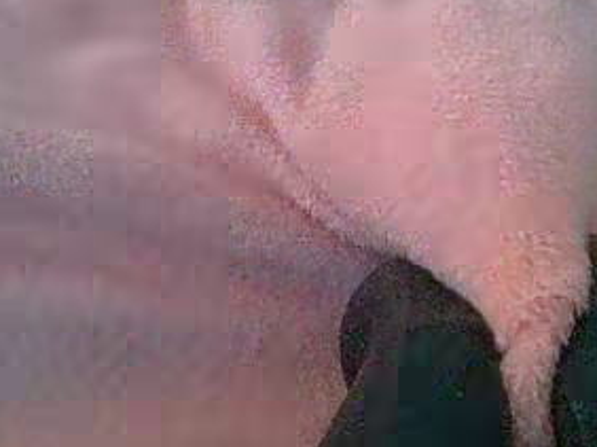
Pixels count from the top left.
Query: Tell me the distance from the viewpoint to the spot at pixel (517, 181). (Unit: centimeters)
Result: 8.4 centimeters
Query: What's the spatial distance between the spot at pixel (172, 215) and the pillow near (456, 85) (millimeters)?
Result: 37 millimeters
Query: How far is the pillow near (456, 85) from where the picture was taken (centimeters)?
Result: 9.6 centimeters
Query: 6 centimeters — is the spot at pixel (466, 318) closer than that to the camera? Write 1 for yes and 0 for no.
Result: 0
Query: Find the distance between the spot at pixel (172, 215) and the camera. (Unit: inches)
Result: 4.1 inches
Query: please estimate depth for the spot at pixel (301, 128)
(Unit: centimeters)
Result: 10.5 centimeters
